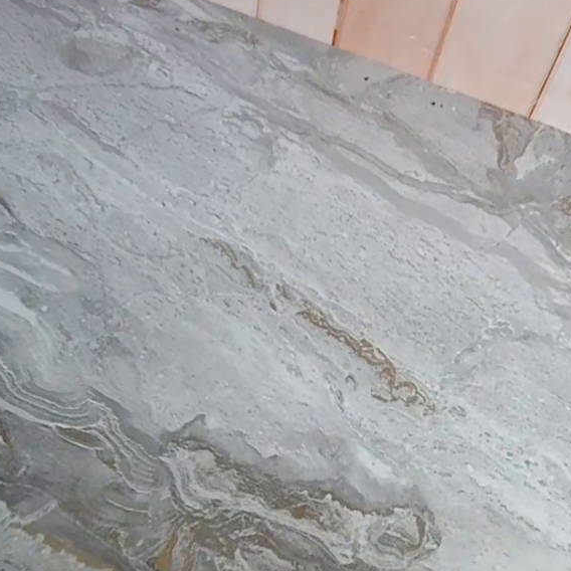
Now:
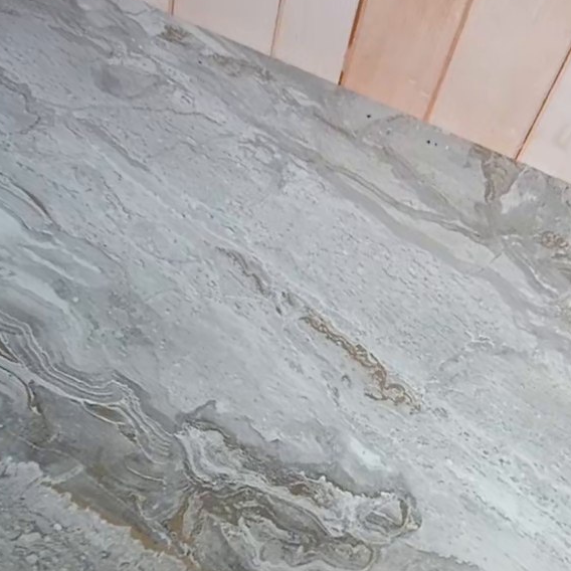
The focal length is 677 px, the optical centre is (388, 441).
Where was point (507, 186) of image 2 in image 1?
[521, 148]
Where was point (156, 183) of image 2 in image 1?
[132, 169]
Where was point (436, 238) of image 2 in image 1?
[446, 212]
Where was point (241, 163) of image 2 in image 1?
[226, 140]
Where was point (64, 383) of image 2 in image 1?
[33, 406]
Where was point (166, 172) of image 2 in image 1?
[142, 156]
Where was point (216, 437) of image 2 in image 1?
[207, 457]
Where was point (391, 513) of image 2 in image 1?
[406, 532]
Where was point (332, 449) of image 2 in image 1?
[337, 463]
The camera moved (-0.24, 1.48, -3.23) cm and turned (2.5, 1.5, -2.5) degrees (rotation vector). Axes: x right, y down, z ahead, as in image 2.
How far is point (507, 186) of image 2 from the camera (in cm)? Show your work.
Same point in image 1: (521, 148)
Lens distortion: small, but non-square pixels can throw off triangulation
Estimated depth ≈ 44.7 cm
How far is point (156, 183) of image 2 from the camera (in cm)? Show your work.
Same point in image 1: (132, 169)
Lens distortion: small, but non-square pixels can throw off triangulation
Estimated depth ≈ 34.3 cm
